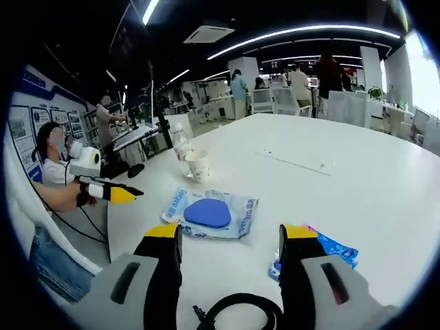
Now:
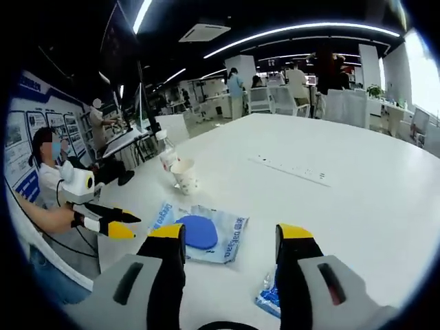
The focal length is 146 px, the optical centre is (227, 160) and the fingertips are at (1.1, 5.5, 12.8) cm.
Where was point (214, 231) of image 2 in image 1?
[228, 211]
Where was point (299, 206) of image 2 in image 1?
[303, 191]
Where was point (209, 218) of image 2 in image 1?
[222, 200]
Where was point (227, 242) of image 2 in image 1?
[240, 220]
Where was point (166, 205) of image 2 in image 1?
[181, 190]
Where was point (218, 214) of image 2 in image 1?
[230, 197]
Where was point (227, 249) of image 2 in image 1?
[241, 225]
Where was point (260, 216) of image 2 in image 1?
[269, 198]
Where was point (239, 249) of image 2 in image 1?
[251, 225]
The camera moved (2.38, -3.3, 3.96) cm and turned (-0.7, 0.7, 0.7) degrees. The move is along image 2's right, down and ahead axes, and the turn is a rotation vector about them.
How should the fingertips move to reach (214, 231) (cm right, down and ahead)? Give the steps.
Same point in image 1: (228, 211)
Lens distortion: too large to triangulate
Depth ≈ 25.6 cm
Right of the camera ≈ -2.4 cm
Down from the camera ≈ 13.7 cm
Offset = (right, down, depth) - fingertips = (-2.4, 13.7, 25.6) - (1.1, 5.5, 12.8) = (-3.5, 8.2, 12.8) cm
Between the fingers? no
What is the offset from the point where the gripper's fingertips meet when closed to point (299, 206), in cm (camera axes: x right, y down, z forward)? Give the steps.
Same point in image 1: (303, 191)
Lens distortion: too large to triangulate
Depth ≈ 27.7 cm
Right of the camera ≈ 15.7 cm
Down from the camera ≈ 10.0 cm
Offset = (right, down, depth) - fingertips = (15.7, 10.0, 27.7) - (1.1, 5.5, 12.8) = (14.6, 4.5, 14.9) cm
Between the fingers? no
